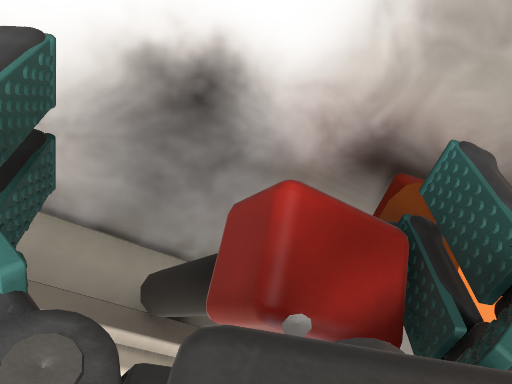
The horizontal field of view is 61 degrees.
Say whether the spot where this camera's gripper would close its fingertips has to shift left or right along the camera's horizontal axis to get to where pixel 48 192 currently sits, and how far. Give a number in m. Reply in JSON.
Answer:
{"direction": "left", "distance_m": 0.060}

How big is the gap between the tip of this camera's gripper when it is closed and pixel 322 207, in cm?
3.1

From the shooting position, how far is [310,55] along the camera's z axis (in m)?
0.28

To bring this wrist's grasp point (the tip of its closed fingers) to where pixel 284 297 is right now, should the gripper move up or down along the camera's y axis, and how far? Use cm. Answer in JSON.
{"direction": "down", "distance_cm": 3.4}

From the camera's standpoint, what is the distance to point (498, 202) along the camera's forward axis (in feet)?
0.35

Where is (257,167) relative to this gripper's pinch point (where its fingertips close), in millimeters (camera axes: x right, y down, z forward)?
(4, -8, 174)

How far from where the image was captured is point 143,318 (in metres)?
0.24

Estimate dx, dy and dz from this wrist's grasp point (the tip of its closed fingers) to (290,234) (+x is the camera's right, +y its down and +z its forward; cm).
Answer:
(1.2, 2.0, -2.5)

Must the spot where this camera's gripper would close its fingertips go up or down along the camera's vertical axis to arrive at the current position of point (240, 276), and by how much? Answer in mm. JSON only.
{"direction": "down", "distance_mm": 31}

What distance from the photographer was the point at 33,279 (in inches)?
9.39

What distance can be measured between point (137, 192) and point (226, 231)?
18.2cm

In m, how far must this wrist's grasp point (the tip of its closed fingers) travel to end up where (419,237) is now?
0.06

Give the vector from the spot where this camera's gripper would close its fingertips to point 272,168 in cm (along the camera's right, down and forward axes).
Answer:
(1.5, -0.8, 17.7)

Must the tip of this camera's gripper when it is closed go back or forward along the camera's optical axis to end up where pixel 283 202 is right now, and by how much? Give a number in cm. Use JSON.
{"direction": "back", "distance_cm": 2.2}

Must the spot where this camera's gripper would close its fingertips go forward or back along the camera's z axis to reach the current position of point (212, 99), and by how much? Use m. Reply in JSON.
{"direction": "forward", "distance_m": 0.143}

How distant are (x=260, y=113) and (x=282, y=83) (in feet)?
0.08

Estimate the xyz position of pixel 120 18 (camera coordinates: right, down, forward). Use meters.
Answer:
(-0.076, -0.097, 0.246)

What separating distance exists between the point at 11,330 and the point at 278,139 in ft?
0.86

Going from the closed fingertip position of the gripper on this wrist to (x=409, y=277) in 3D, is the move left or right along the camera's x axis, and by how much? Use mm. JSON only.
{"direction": "right", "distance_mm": 51}

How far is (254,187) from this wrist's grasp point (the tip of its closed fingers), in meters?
0.18
